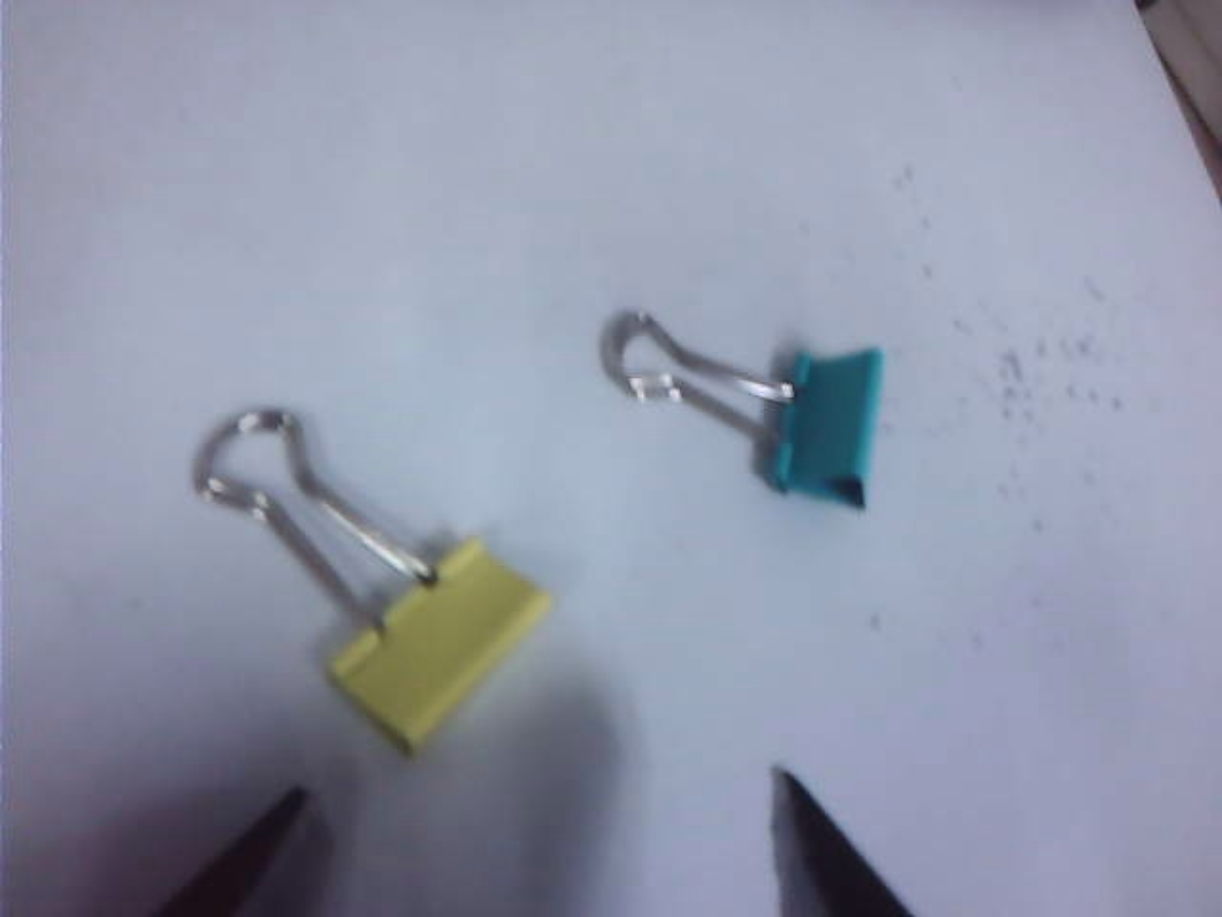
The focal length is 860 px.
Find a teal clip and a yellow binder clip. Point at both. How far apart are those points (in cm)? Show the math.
Teal clip: pixel (821, 440), depth: about 14.7 cm
Yellow binder clip: pixel (426, 650), depth: about 11.2 cm
Offset across the image: about 6.5 cm
Depth offset = 14.7 - 11.2 = 3.5 cm
Distance = sqrt(offset across the image^2 + depth offset^2) = sqrt(6.5^2 + 3.5^2) = 7.4 cm
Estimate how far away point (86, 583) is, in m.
0.106
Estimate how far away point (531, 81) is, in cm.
15.8
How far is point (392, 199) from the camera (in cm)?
13.9
